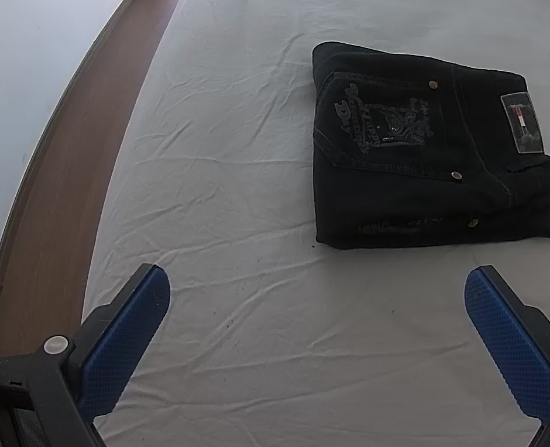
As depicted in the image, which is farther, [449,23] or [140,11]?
[140,11]

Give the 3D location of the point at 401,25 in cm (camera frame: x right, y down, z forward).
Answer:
(14.8, -23.3, 36.2)

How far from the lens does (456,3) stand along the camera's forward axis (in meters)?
0.404

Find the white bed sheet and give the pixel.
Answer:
[269, 23]

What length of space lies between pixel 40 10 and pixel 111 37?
56.8cm

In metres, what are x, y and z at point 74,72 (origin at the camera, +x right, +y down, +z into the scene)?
(-0.923, -0.622, 1.336)

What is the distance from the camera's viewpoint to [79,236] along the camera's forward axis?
99.6cm

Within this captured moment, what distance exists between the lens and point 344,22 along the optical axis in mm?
361

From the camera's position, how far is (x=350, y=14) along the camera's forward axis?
0.372 metres

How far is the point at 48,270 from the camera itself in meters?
0.940

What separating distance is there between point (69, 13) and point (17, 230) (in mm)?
918

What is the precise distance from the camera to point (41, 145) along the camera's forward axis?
3.818 feet

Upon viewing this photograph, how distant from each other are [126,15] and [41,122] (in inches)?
34.50

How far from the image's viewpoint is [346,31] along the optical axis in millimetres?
350

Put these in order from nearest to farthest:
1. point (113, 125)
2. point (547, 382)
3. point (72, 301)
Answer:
point (547, 382) < point (72, 301) < point (113, 125)

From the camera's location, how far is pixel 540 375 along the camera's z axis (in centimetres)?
6.4

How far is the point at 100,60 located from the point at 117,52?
90mm

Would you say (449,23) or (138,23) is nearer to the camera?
(449,23)
